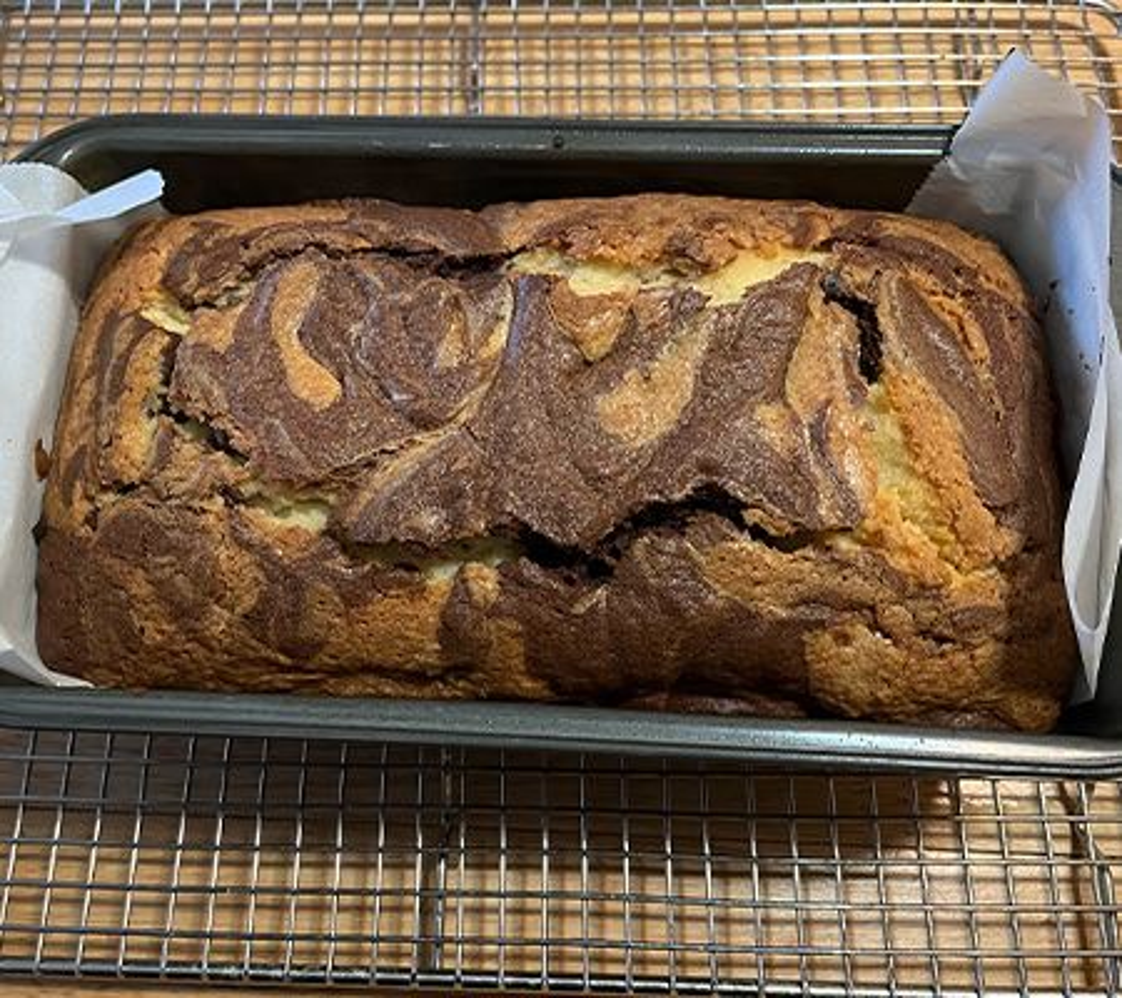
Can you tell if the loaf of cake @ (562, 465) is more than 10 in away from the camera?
Yep.
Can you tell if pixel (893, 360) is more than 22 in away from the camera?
Nope.
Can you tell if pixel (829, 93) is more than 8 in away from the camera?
Yep.
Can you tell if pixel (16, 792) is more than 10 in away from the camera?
Yep.
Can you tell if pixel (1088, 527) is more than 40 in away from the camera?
Nope.
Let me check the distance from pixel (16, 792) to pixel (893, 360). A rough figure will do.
I'd say 23 cm.
